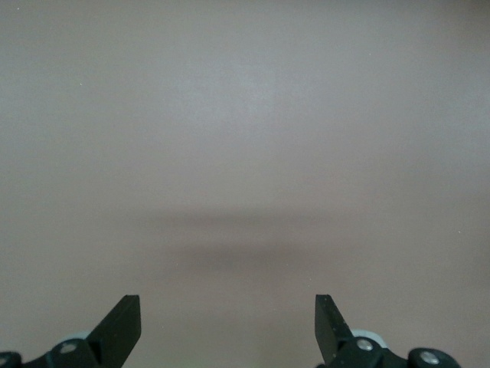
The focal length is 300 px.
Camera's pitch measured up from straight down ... 8°
